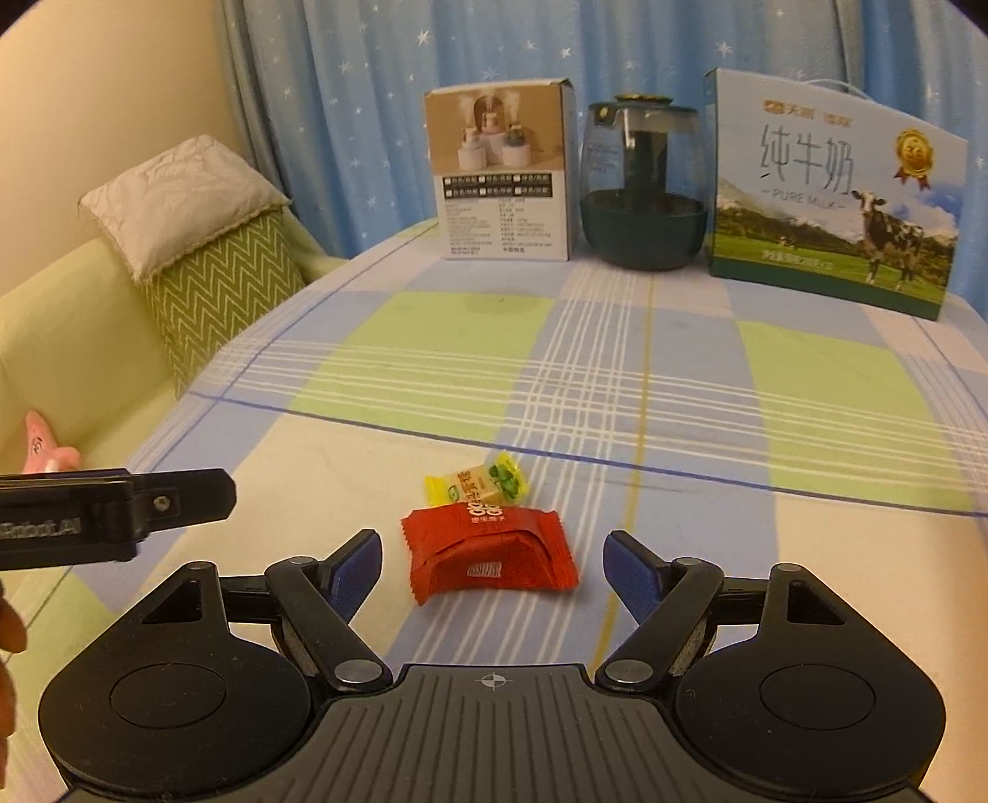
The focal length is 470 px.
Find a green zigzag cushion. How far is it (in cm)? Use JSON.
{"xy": [200, 302], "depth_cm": 87.3}
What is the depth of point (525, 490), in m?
0.209
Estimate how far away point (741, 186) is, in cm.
32.5
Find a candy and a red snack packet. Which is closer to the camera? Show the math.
Candy: pixel (492, 483), depth: about 20.8 cm
Red snack packet: pixel (468, 545), depth: about 17.0 cm
Compare the depths: 17.0 < 20.8
Closer to the camera: red snack packet
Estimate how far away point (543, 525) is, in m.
0.187
